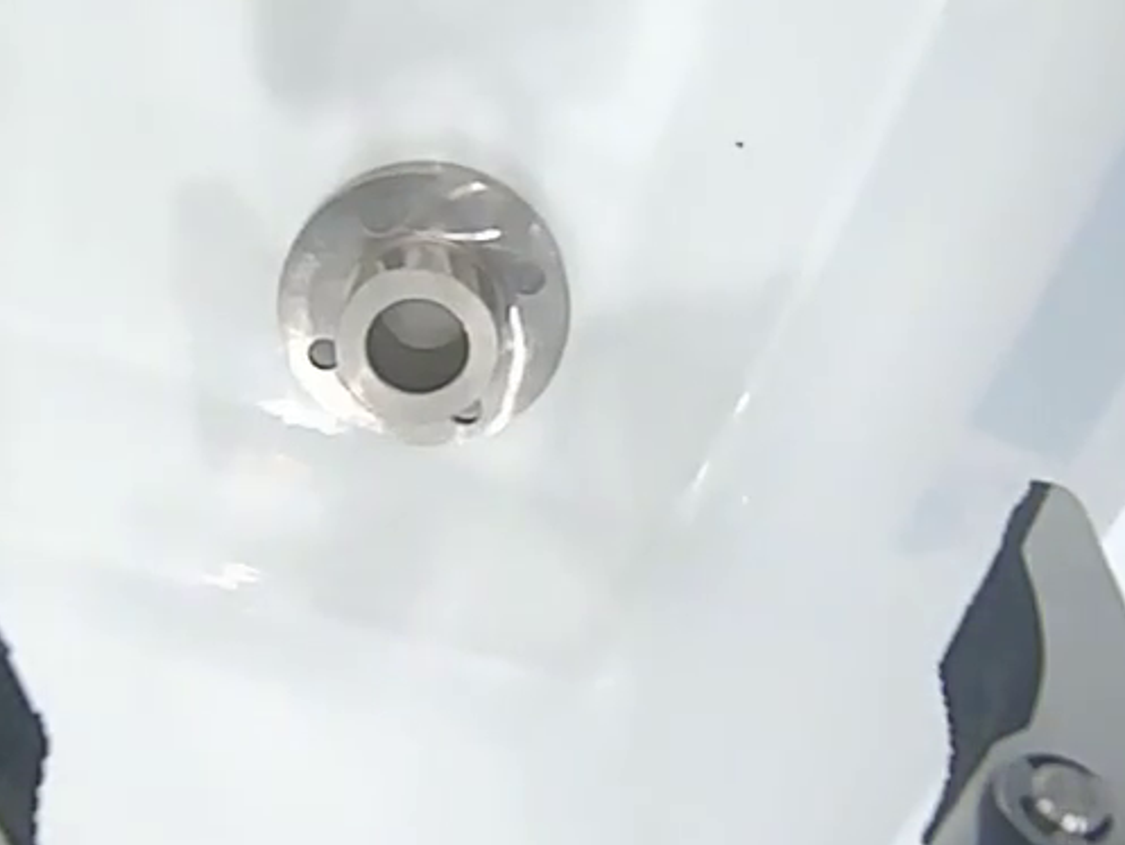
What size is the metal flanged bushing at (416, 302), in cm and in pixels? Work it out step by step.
True size ≈ 5.5 cm
Edge pixels: (279, 302), (567, 302)
Size in the image = 567 - 279 = 288 px
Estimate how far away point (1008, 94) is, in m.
0.191
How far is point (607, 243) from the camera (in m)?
0.208
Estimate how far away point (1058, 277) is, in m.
0.205
